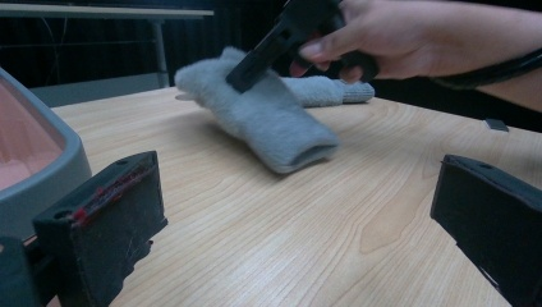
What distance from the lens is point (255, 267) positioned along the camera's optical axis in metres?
0.16

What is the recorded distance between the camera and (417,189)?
0.793ft

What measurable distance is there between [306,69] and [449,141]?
20.5cm

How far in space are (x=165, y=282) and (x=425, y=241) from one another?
0.17 metres

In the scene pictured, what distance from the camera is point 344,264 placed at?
16.7cm

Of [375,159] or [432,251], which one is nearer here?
[432,251]

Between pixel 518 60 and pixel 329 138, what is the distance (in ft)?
0.53

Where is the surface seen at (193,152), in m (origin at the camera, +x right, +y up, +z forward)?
(-0.083, 0.001, 0.296)

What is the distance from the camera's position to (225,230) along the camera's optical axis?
0.627ft

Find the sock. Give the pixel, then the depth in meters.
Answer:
[275,120], 0.261 meters

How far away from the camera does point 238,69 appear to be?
0.26 m

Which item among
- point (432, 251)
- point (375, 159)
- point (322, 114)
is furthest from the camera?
point (322, 114)

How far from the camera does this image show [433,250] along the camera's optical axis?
17.9 centimetres

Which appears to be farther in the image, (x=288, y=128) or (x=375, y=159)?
(x=375, y=159)

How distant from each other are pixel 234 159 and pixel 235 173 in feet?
0.10

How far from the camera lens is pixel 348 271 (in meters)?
0.16

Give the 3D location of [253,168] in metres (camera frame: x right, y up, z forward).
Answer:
(-0.017, -0.014, 0.271)

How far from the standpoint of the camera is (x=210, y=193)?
0.23 m
